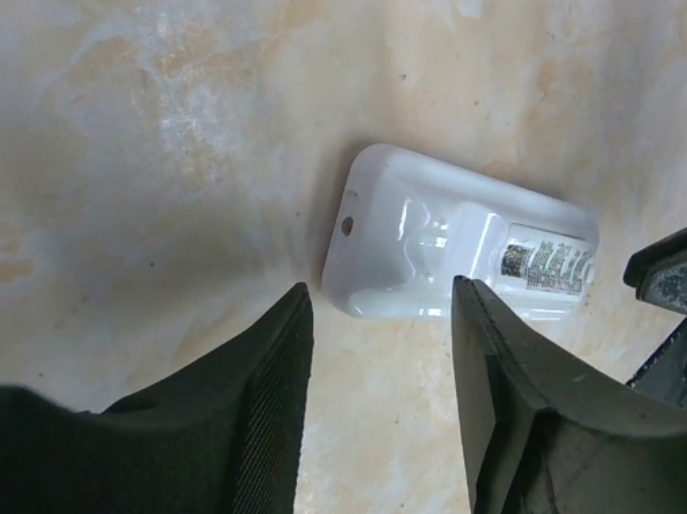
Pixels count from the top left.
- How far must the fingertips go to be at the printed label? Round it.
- 8 cm
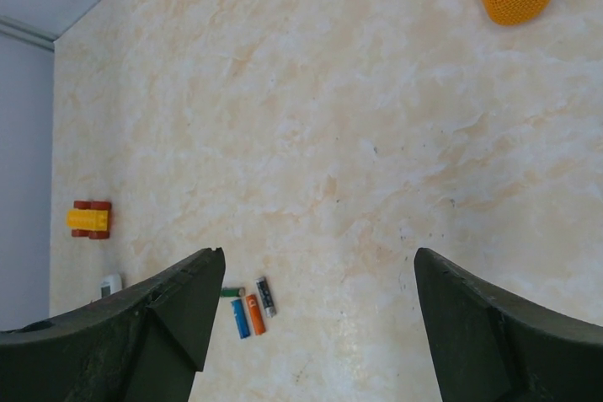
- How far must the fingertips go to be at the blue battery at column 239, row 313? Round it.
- 29 cm
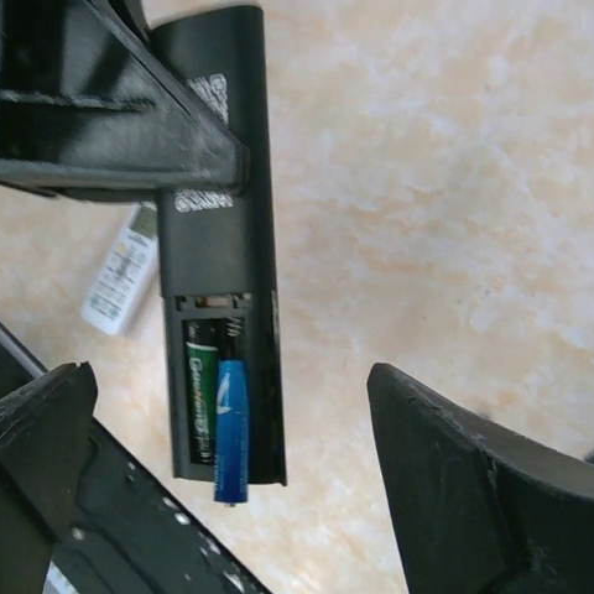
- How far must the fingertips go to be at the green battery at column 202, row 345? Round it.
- 2 cm
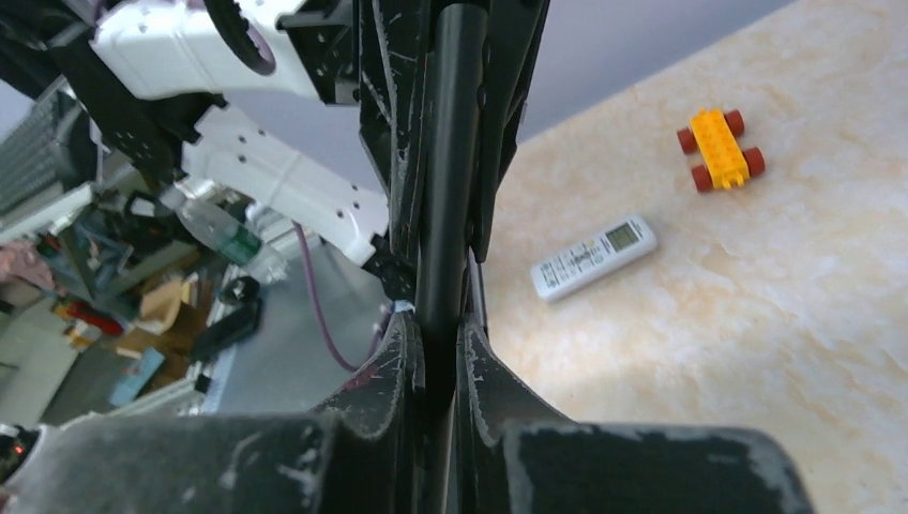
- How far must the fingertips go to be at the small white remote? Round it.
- 37 cm
